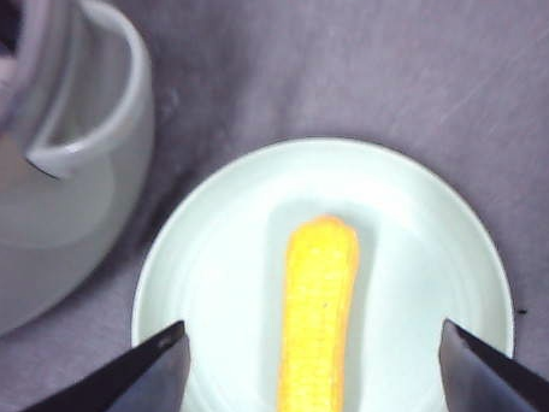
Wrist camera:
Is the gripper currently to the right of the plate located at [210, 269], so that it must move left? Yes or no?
Yes

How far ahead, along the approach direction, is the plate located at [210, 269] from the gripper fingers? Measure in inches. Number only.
6.8

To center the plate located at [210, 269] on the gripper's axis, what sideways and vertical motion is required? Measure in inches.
2.4 left and 2.5 down

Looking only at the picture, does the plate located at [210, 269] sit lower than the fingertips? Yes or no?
No

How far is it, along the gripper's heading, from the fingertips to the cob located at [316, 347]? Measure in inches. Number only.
4.5

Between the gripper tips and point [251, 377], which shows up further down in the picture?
Point [251, 377]

